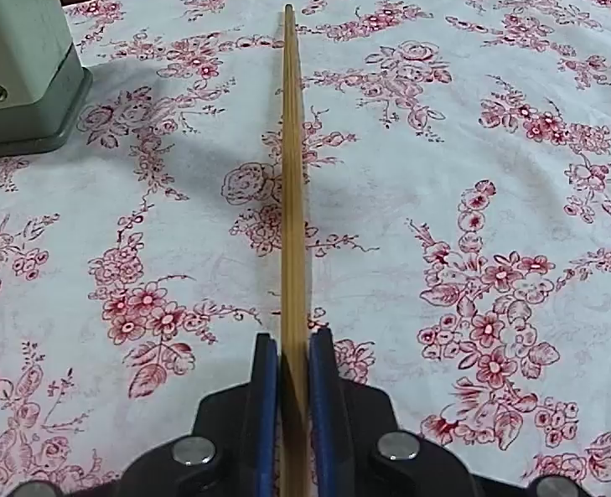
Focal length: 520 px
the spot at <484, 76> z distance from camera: 0.21m
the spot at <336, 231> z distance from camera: 0.16m
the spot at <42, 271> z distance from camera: 0.15m
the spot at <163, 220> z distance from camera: 0.17m
